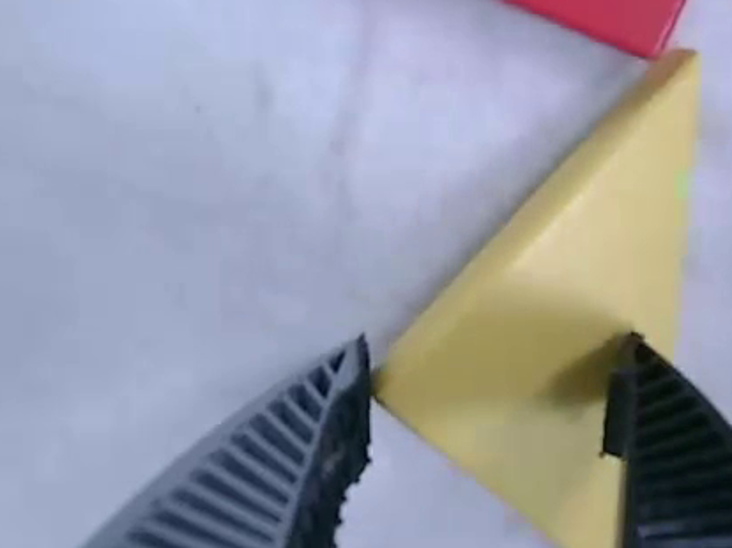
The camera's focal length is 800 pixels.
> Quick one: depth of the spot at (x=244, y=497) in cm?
9.5 centimeters
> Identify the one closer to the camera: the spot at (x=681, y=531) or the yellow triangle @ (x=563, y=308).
the spot at (x=681, y=531)
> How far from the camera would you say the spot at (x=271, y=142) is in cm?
12.2 centimeters
